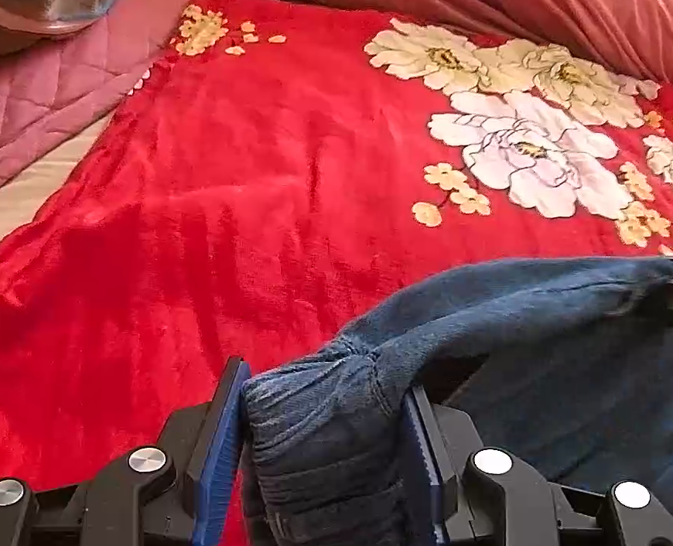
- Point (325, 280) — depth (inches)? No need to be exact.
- About 9 inches
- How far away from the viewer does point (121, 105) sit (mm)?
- About 340 millimetres
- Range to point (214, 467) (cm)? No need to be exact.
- About 8 centimetres
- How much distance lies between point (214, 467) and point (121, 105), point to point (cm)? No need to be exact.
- About 35 centimetres
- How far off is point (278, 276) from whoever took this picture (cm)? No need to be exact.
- About 21 centimetres
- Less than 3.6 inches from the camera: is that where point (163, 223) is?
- Nope
